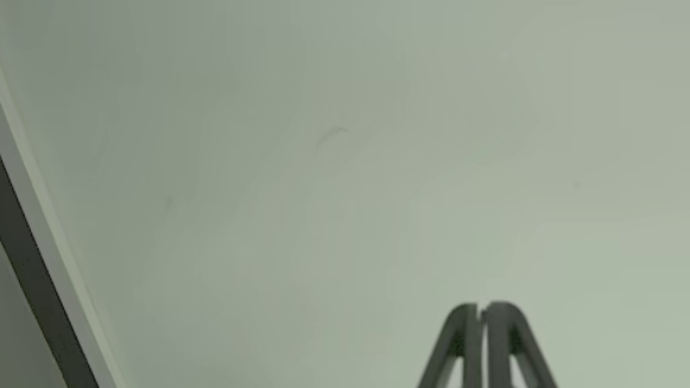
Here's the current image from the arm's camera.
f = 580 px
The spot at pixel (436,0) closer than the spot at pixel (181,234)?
yep
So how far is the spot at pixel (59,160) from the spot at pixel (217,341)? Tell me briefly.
Just about 25 cm.
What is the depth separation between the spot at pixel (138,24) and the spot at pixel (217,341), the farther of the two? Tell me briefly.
Around 13 cm deeper.
